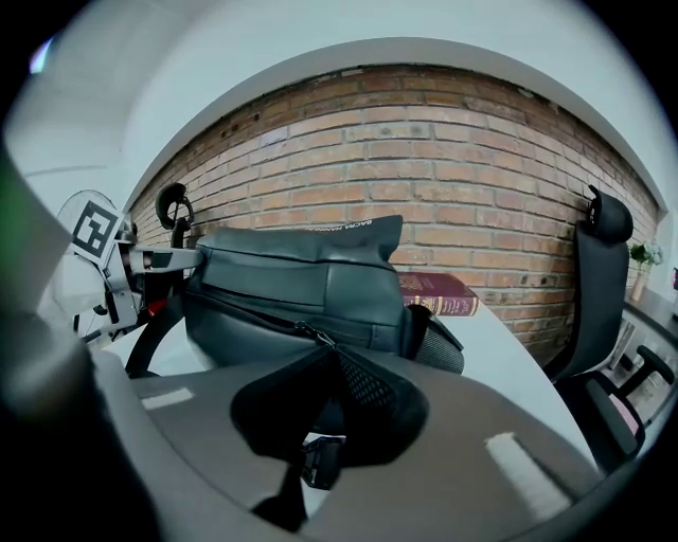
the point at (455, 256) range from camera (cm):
39
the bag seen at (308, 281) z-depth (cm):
13
